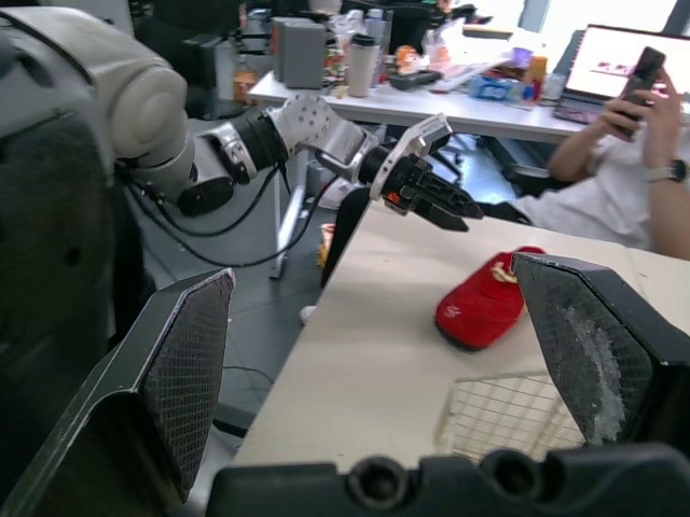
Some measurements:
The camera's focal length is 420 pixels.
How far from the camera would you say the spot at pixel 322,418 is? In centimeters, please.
36.1 cm.
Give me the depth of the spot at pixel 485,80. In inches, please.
50.1 in.
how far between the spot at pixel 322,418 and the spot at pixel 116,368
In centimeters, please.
32.2 cm.
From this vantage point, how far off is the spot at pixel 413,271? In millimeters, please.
519 mm.
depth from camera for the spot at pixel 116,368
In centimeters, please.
6.2 cm.
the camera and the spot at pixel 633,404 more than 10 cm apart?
Nope.
